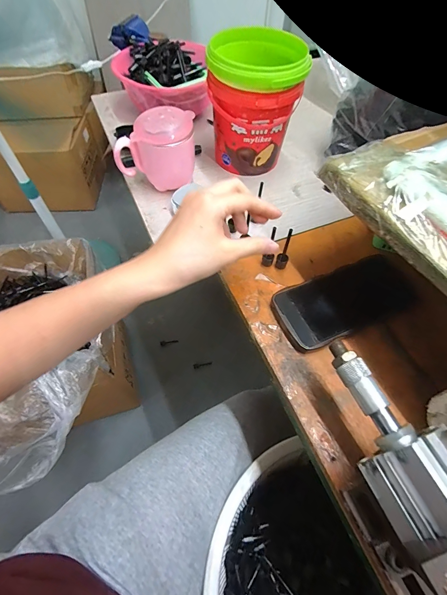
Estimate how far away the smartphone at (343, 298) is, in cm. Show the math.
Edge pixels: (280, 328), (403, 274)
True size across the view ≈ 16.2 cm
Size in the image = sqrt((403 - 280)^2 + (328 - 274)^2) = 134 px
Focal length ≈ 300 px
Distance = focal length * true size / size in the image = 300 * 16.2 / 134 = 36.3 cm
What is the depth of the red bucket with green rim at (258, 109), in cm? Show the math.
Edge pixels: (258, 26), (258, 175)
True size across the view ≈ 22.6 cm
Size in the image = 175 - 26 = 149 px
Distance = focal length * true size / size in the image = 300 * 22.6 / 149 = 45.5 cm
